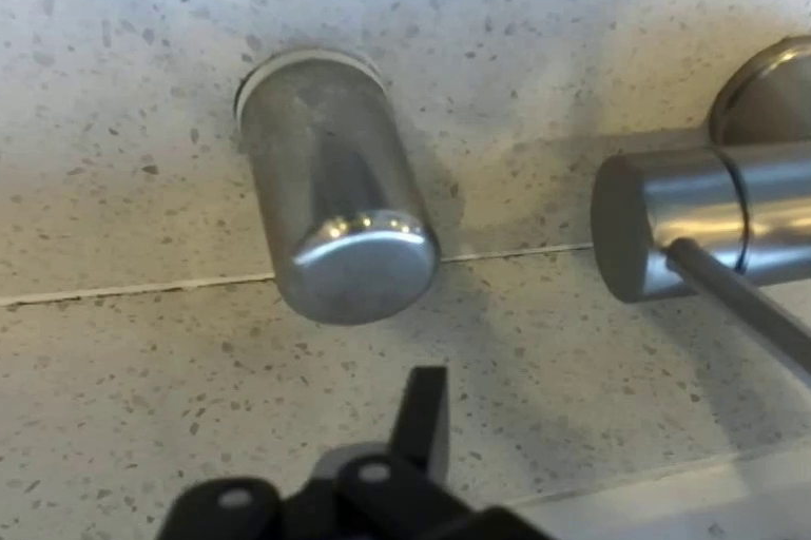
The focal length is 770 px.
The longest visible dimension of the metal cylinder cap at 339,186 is 3in.
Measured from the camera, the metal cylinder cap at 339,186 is 7in away.
